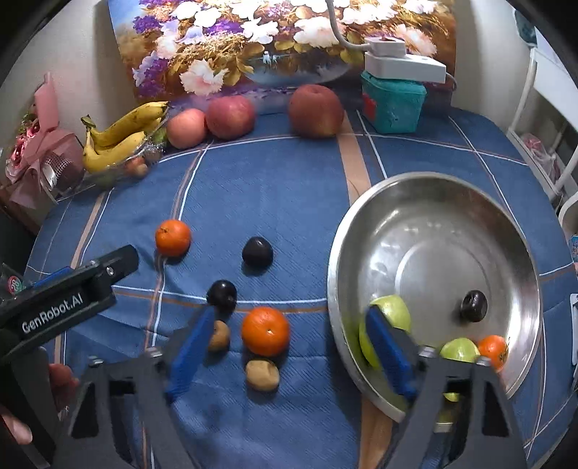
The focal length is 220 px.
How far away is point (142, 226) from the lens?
247 mm

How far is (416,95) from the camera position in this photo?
8.20 inches

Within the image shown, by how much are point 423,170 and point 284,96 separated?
0.814ft

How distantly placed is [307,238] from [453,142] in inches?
12.03

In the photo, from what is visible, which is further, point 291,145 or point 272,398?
point 291,145

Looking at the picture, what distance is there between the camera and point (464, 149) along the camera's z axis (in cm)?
24.7

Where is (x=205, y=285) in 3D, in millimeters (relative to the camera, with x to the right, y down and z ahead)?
(-78, 36, 197)

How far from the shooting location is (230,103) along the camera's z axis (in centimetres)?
26.7

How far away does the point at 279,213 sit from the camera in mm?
222

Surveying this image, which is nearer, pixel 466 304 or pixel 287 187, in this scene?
pixel 466 304

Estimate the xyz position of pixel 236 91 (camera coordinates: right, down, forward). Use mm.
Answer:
(-89, -265, 300)

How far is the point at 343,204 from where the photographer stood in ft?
0.70

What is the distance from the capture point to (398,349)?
0.07 metres

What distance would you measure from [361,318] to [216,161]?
265mm

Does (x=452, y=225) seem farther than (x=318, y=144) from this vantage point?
No

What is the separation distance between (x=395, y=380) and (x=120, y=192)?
43.5cm

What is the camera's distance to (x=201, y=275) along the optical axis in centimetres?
20.4
